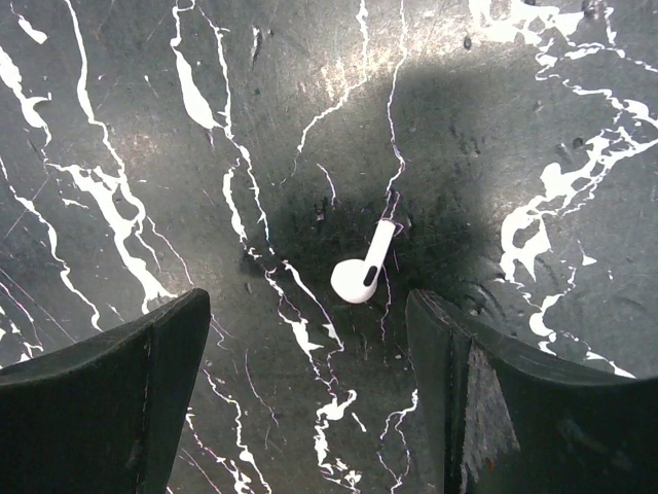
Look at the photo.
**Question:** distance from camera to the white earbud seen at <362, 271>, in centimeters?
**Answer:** 14.2 cm

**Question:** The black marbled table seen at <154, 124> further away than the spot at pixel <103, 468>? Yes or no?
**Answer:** Yes

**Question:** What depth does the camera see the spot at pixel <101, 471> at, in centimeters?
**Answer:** 7.6 cm

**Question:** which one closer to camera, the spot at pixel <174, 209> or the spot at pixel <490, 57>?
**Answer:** The spot at pixel <490, 57>

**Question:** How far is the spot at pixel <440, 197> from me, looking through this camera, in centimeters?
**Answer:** 13.9 cm

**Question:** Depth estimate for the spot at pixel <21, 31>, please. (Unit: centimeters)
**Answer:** 14.5 cm

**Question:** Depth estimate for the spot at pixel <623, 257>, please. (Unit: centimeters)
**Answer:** 13.5 cm

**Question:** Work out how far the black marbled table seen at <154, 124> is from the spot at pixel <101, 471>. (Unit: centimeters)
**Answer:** 11.6 cm

